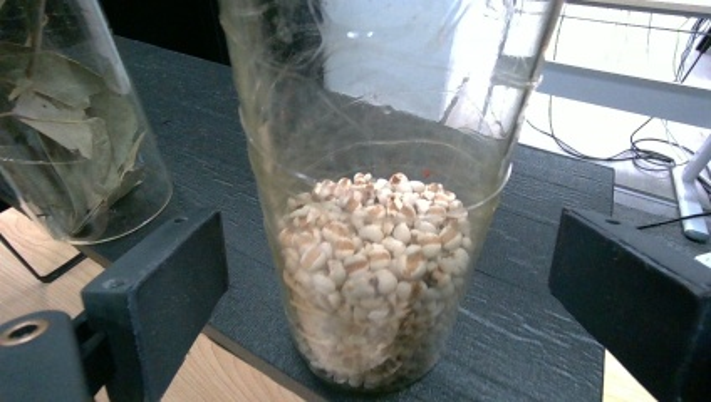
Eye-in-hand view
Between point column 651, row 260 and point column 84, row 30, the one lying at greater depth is point column 84, row 30.
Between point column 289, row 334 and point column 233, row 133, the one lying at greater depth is point column 233, row 133.
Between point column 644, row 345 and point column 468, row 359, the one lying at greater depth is point column 468, row 359.
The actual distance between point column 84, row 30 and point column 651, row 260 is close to 193 millimetres.
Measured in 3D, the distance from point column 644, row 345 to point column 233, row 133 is 241 millimetres.
